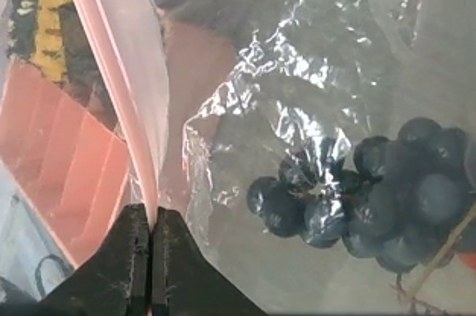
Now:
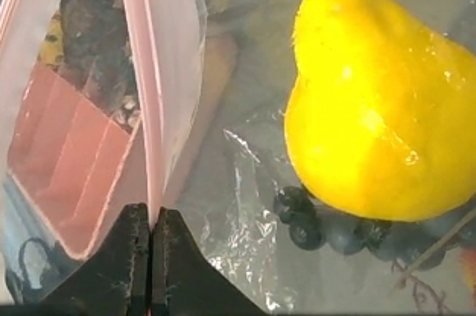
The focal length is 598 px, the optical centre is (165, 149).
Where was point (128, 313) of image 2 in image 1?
on the gripper
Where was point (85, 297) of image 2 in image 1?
on the gripper
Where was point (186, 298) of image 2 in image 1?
on the gripper
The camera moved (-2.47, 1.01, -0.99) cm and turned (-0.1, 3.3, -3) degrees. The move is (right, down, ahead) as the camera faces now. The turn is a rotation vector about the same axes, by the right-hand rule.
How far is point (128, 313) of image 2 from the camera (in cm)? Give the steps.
Match in image 1: it moves with the camera, so can't triangulate
Depth by eye ≈ 8.0 cm
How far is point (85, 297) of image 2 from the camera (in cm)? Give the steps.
Match in image 1: it moves with the camera, so can't triangulate
Depth by eye ≈ 8.7 cm
